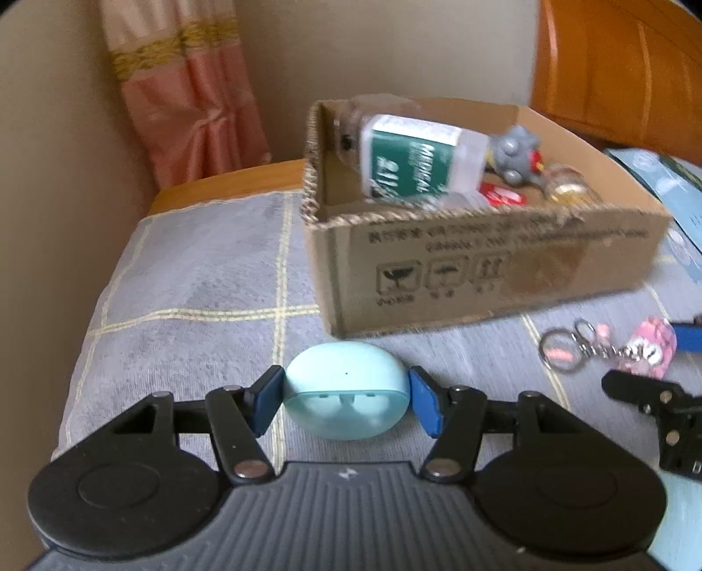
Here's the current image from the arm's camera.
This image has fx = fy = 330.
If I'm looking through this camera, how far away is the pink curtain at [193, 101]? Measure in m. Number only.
0.446
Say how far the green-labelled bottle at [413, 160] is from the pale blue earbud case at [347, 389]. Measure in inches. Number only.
5.9
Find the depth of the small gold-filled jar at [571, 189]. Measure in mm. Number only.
178
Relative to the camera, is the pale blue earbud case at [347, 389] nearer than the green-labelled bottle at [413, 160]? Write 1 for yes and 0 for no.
1
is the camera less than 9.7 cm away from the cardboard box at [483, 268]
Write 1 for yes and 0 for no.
0
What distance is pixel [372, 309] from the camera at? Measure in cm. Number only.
16.7
